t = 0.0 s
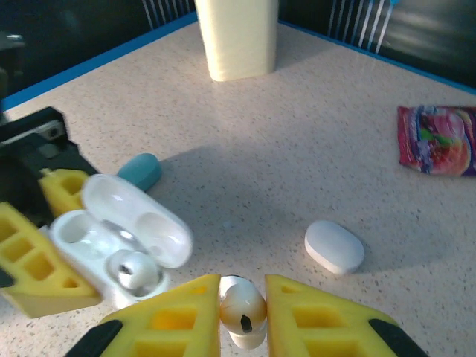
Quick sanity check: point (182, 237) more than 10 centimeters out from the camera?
Yes
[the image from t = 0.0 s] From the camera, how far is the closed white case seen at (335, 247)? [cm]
28.2 centimeters
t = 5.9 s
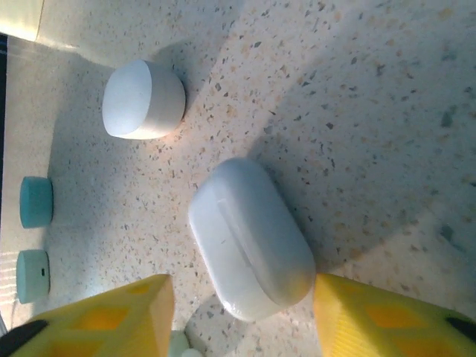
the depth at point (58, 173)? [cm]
32.1 centimeters
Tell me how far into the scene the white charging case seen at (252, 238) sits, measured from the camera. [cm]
9.9 centimeters
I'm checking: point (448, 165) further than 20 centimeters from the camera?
No
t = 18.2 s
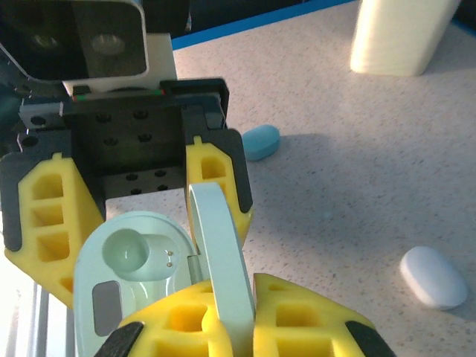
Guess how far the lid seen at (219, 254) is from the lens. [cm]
6.8 centimeters
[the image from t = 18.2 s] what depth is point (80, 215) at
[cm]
11.4 centimeters
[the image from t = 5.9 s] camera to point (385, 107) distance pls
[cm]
9.1 centimeters
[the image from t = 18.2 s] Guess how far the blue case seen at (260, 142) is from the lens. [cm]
39.2 centimeters
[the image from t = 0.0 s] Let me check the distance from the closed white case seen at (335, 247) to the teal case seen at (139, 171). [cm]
24.4 centimeters
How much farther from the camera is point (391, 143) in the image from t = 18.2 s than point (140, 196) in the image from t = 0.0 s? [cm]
26.7 centimeters
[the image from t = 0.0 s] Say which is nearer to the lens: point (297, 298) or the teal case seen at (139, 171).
Point (297, 298)
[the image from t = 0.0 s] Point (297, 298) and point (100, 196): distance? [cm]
10.6 centimeters
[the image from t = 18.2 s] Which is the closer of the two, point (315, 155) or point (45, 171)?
Point (45, 171)
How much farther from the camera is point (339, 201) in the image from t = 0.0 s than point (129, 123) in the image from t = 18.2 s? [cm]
21.1 centimeters
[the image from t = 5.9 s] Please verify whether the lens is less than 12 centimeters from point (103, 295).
Yes
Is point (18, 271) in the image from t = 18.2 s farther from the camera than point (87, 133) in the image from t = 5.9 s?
Yes
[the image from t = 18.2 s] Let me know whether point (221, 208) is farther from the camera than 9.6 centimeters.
No
